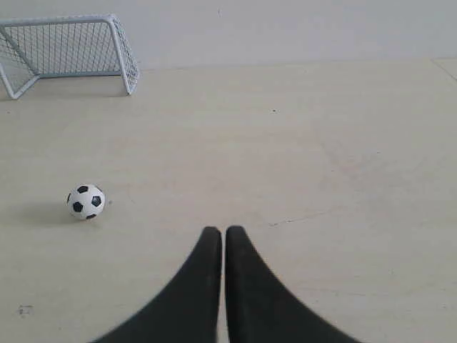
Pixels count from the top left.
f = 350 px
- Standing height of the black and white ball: 3.4 centimetres.
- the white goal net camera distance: 61.7 centimetres.
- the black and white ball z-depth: 34.3 centimetres.
